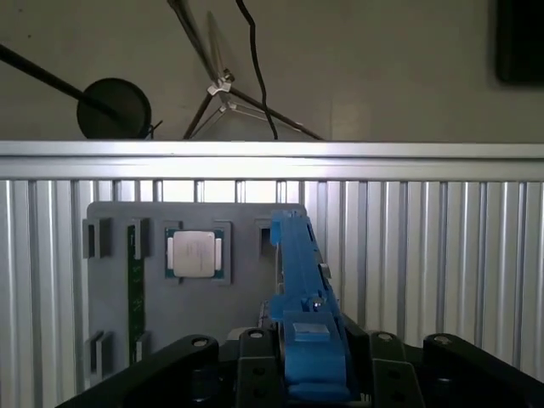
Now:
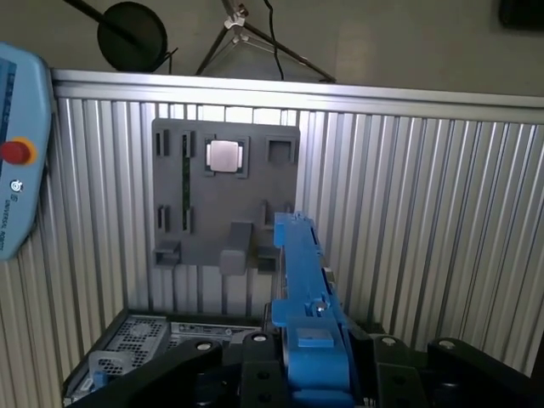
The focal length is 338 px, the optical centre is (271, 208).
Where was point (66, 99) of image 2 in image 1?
out of view
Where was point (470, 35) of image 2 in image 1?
[471, 93]
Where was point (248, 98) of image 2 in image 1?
[225, 167]
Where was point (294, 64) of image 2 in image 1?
[288, 131]
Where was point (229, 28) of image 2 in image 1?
[213, 94]
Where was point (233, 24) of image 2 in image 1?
[218, 90]
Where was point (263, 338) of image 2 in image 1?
on the gripper
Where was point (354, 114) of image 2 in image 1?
[379, 181]
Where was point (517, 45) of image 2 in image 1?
[521, 100]
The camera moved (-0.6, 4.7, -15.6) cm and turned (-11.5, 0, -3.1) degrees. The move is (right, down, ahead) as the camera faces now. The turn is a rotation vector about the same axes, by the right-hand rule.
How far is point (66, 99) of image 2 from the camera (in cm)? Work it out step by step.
Same point in image 1: out of view, so can't triangulate
Estimated depth ≈ 46.1 cm
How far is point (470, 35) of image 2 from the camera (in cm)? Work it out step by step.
Same point in image 1: (471, 93)
Lens distortion: small
With the camera's turn undone = (471, 93) rotated by (11.5, 0, 3.1) degrees = (498, 23)
Parallax in x = 498 - 470 = 28 px
Pixels from centre = 498 - 271 = 227 px
Depth = (focal length · move right - pixels from centre · move ahead) / parallax = (338 · (-0.6) - 227 · (-15.6)) / 28 = (-202.8 - (-3541.2)) / 28 = 3338.4 / 28 = 119.2 cm
